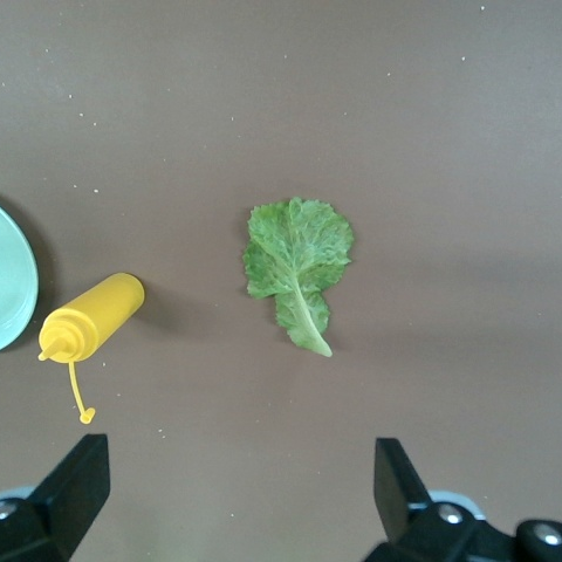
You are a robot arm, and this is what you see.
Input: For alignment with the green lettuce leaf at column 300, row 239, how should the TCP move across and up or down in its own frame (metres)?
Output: right: 0.04 / up: 0.07
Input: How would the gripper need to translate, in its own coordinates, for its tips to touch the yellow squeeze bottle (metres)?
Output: left: 0.15 / up: 0.00 / forward: 0.21
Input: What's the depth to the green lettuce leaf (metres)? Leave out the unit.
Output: 0.47
